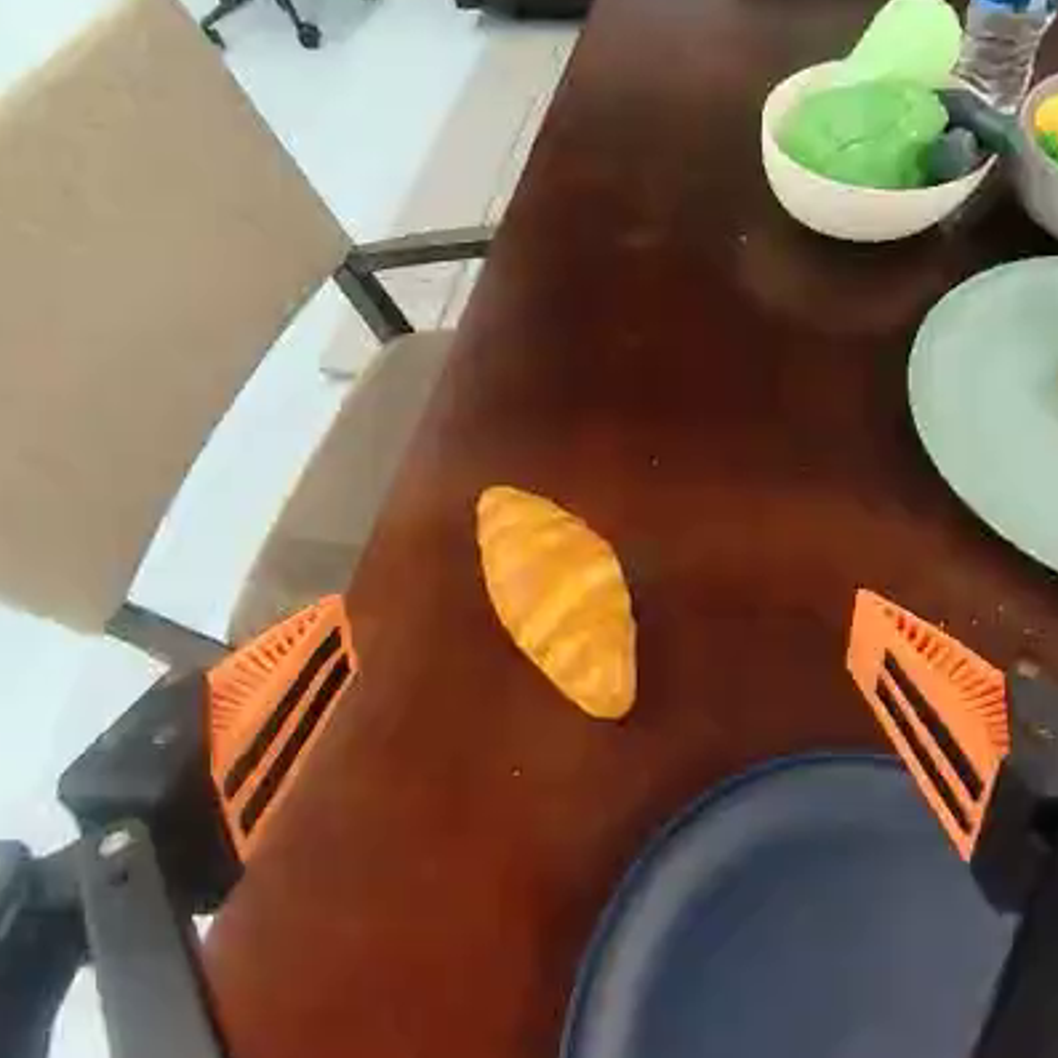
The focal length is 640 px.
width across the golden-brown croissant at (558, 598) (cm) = 7
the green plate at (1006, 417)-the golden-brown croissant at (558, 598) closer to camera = golden-brown croissant
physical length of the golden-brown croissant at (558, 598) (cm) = 12
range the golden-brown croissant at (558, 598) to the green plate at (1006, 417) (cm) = 29
